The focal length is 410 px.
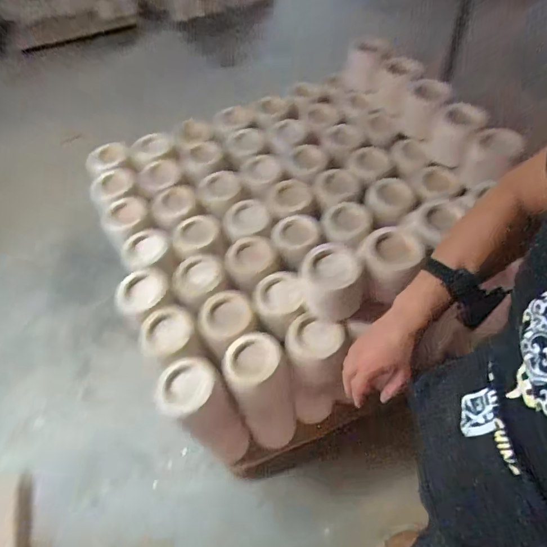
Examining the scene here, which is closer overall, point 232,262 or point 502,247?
point 502,247

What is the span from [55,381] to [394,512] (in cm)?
120.5

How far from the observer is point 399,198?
42.17 inches

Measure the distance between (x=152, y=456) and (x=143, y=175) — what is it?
2.799 ft

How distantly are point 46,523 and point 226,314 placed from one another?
0.82 meters

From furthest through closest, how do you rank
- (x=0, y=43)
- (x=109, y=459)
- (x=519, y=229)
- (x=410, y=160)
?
(x=0, y=43) → (x=109, y=459) → (x=410, y=160) → (x=519, y=229)

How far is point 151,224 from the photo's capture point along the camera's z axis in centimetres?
112.1

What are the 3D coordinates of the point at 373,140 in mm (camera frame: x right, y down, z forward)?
(289, -385, 1182)

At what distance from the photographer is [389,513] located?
3.617ft

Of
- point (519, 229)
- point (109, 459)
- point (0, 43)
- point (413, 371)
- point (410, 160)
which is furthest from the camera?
point (0, 43)

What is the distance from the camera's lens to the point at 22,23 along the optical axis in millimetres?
2008

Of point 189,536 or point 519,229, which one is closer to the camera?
point 519,229

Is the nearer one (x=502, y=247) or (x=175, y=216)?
(x=502, y=247)

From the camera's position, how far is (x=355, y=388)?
60.9 centimetres

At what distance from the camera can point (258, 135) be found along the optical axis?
4.038 ft

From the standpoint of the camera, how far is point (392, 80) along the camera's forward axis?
1203 mm

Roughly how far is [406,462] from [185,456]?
0.66 meters

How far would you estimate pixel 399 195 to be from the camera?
1.07m

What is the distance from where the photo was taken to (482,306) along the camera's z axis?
557 mm

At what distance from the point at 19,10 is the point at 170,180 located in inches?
59.71

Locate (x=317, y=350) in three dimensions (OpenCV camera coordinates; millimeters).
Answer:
(92, 162, 855)

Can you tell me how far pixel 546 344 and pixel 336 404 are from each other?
982mm

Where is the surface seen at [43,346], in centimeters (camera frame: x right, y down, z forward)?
(-87.2, 27.8, 154.9)
